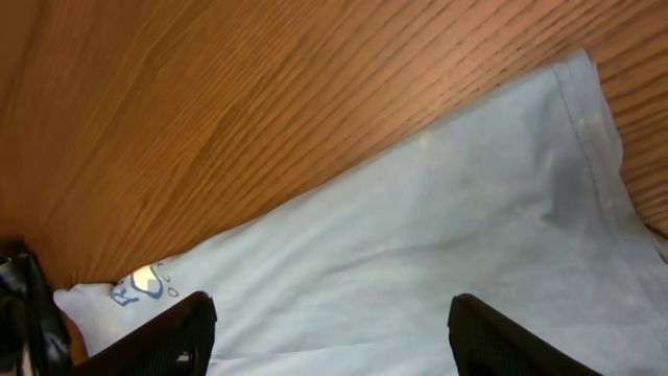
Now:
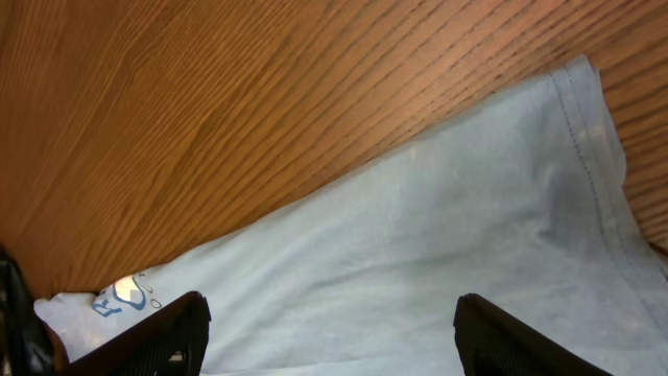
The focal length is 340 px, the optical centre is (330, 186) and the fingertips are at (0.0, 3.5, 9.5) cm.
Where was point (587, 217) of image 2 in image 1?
[586, 199]
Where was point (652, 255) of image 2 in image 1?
[647, 233]
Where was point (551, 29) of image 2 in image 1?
[552, 26]
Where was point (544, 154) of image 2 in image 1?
[546, 140]
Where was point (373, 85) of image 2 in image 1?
[385, 79]
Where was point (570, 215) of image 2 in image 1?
[570, 198]
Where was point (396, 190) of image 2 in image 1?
[407, 178]
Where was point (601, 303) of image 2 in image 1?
[600, 280]
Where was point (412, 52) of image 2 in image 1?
[423, 48]
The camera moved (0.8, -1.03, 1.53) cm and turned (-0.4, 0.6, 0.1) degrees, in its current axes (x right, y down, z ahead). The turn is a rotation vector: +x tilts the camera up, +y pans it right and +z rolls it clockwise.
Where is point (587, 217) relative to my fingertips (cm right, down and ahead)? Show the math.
Same point in image 1: (586, 199)
Lens distortion: small
Without the rotation = (586, 199) rotated by (0.4, -0.6, -0.1) degrees = (580, 196)
Parallax in y = 196 - 217 = -21 px
Pixels from centre = 196 - 186 = 10 px
Depth = (focal length × move down - pixels from centre × move ahead) / parallax = (340 × (-1.03) - 10 × 1.53) / (-21) = (-350.2 - 15.3) / (-21) = -365.5 / (-21) = 17.4 cm
Right of the camera = (x - centre x) × depth / focal length = (587 - 330) × 17.4 / 340 = 13.2 cm
Down from the camera = (y - centre y) × depth / focal length = (217 - 186) × 17.4 / 340 = 1.6 cm
Offset = (right, down, depth) - fingertips = (13.2, 1.6, 17.4) - (0.0, 3.5, 9.5) = (13.2, -1.9, 7.9) cm
If I closed now, would that point be between the fingertips? no
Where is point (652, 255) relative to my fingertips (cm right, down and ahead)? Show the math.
Same point in image 1: (647, 233)
Lens distortion: small
Without the rotation = (647, 233) rotated by (0.4, -0.6, -0.1) degrees = (640, 230)
Parallax in y = 230 - 255 = -25 px
Pixels from centre = 230 - 186 = 44 px
Depth = (focal length × move down - pixels from centre × move ahead) / parallax = (340 × (-1.03) - 44 × 1.53) / (-25) = (-350.2 - 67.32) / (-25) = -417.52 / (-25) = 16.7 cm
Right of the camera ≈ 16.0 cm
Down from the camera ≈ 3.4 cm
Offset = (right, down, depth) - fingertips = (16.0, 3.4, 16.7) - (0.0, 3.5, 9.5) = (16.0, -0.1, 7.2) cm
If I closed now, would that point be between the fingertips? no
